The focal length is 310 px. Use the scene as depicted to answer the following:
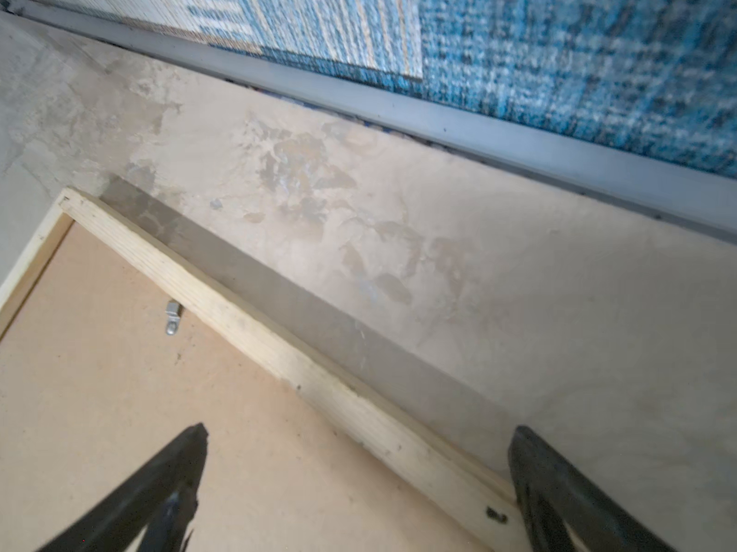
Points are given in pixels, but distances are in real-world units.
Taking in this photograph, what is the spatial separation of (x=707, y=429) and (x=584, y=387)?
0.034 meters

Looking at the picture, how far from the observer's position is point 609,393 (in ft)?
0.372

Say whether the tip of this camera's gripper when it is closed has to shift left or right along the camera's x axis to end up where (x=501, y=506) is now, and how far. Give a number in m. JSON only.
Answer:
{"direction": "right", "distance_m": 0.046}

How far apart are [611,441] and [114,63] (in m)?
0.408

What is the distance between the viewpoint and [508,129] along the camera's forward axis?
0.540ft

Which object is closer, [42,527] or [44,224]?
[42,527]

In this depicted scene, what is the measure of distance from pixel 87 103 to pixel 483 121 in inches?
12.54

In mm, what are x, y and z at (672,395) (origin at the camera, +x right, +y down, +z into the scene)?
(102, 38, 109)

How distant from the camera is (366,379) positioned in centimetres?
13.6

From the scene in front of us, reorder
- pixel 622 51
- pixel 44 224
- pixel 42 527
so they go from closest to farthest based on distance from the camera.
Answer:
pixel 622 51
pixel 42 527
pixel 44 224

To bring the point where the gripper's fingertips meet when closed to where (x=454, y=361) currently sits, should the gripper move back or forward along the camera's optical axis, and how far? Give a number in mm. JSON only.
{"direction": "forward", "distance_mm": 34}

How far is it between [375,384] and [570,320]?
8.0 centimetres

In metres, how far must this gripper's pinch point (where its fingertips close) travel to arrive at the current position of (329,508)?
0.051

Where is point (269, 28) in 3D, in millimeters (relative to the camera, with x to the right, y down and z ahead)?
(-66, -156, 204)

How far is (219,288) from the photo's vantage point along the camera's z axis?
0.153 m

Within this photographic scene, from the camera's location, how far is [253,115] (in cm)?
19.6

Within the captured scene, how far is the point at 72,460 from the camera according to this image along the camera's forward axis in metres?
0.165

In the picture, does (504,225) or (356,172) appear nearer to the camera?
(504,225)

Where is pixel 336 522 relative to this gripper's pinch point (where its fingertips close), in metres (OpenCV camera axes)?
(-0.008, 0.042, 0.030)

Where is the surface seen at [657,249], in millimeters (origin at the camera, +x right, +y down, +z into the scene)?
(109, -10, 121)

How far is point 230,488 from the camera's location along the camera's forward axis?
13.9 cm

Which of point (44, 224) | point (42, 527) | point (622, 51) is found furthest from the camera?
point (44, 224)

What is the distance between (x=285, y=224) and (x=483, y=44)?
4.94 inches

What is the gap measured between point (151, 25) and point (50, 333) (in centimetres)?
26.0

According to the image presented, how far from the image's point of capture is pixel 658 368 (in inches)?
4.40

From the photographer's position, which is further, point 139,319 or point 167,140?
point 167,140

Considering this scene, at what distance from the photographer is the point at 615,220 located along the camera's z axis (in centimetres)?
12.8
